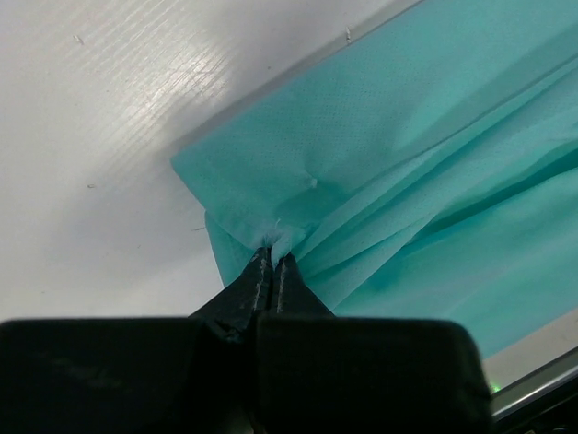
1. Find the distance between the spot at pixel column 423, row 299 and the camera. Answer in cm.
19.7 cm
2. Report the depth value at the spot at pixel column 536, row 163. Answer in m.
0.186 m
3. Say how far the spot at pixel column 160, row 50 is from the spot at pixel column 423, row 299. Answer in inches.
7.1 in
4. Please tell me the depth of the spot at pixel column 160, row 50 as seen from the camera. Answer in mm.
157 mm
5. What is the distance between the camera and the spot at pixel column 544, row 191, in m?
0.189 m
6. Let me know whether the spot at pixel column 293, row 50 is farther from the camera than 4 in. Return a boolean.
true
